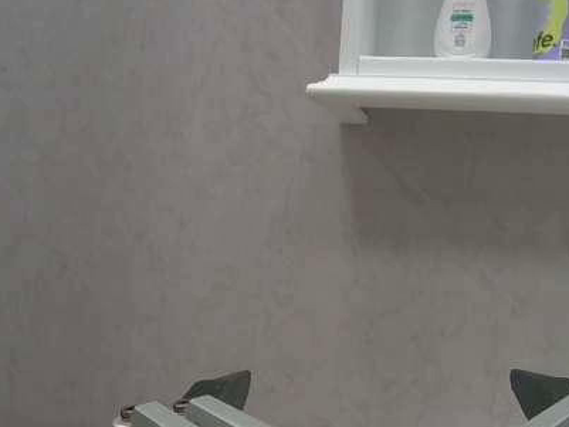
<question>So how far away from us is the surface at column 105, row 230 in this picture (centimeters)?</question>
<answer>66.6 centimeters</answer>
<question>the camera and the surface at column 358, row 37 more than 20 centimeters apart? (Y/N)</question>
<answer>Y</answer>
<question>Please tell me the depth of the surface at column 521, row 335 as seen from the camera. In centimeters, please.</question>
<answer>51.6 centimeters</answer>
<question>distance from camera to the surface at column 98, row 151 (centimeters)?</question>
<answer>67.0 centimeters</answer>
